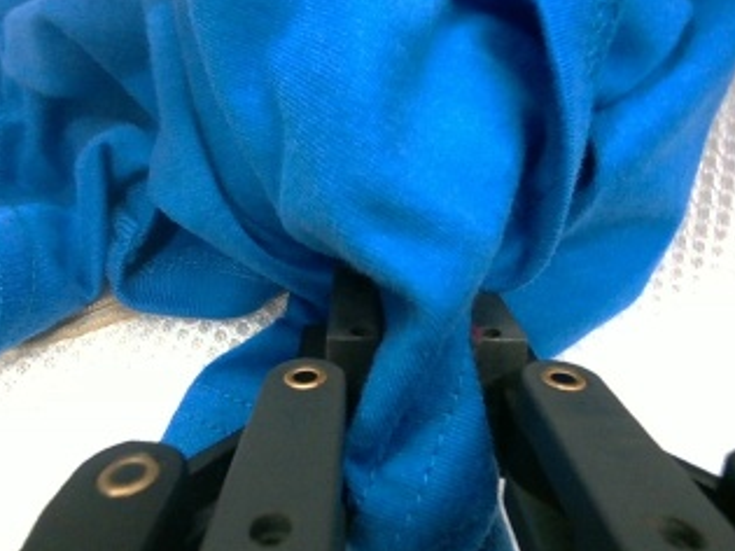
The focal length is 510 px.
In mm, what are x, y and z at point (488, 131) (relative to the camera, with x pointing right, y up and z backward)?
(19, 22, -80)

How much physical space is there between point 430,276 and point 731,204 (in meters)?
0.119

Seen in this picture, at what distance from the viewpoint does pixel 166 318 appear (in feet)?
0.444

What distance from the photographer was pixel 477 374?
0.082 meters

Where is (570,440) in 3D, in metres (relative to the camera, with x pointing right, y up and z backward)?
(0.024, -0.020, -0.061)

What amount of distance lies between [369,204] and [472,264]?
18 millimetres

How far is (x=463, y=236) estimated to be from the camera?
76 millimetres

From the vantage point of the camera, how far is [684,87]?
10.0 cm

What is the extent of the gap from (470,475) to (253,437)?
33mm

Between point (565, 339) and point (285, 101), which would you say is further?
point (565, 339)

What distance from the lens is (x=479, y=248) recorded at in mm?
76

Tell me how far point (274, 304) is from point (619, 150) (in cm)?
8.8

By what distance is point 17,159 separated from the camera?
0.142 meters

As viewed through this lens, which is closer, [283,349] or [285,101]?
[285,101]

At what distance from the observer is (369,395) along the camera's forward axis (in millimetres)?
78

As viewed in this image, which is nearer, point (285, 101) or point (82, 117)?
point (285, 101)

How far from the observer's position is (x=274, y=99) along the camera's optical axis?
0.077 metres
